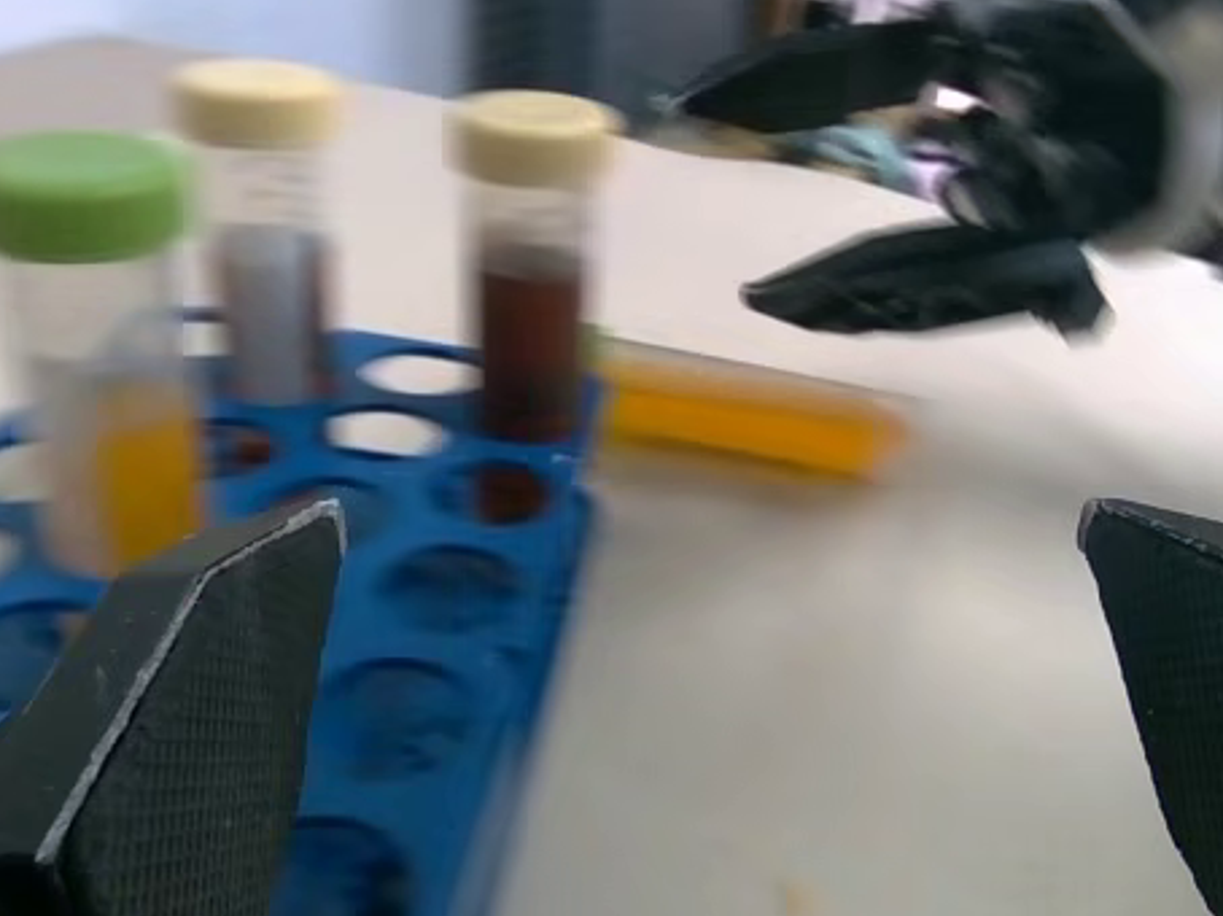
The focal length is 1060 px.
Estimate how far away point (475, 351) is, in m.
0.244
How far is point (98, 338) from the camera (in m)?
0.169
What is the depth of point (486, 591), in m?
0.206
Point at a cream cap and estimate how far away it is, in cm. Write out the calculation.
Position in the image: (227, 103)
Edges: (173, 103), (340, 103)
Apparent size = 340 - 173 = 167 px
Real size ~ 3.4 cm
Distance from the camera = focal length * real size / apparent size = 1060 * 3.4 / 167 = 21.6 cm
